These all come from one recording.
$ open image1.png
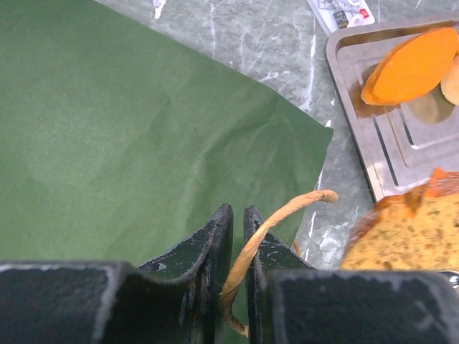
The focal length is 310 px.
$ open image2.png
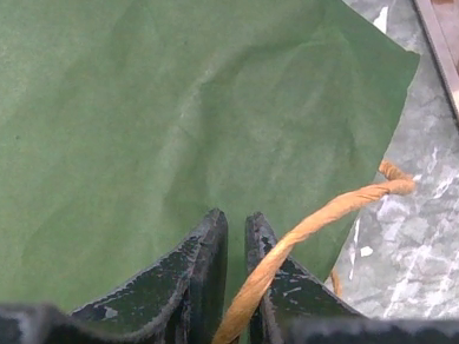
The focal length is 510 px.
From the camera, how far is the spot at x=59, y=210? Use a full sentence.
The scene depth at the spot at x=59, y=210 is 0.293 meters.
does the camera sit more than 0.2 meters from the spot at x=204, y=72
Yes.
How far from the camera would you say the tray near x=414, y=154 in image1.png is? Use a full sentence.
The tray near x=414, y=154 in image1.png is at a depth of 0.388 meters.
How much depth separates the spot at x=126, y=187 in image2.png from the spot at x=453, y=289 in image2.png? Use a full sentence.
Along the optical axis, the spot at x=453, y=289 in image2.png lies beyond the spot at x=126, y=187 in image2.png by 0.053 meters.
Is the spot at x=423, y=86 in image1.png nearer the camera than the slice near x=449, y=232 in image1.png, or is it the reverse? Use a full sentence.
Of the spot at x=423, y=86 in image1.png and the slice near x=449, y=232 in image1.png, the lower depth value goes to the slice near x=449, y=232 in image1.png.
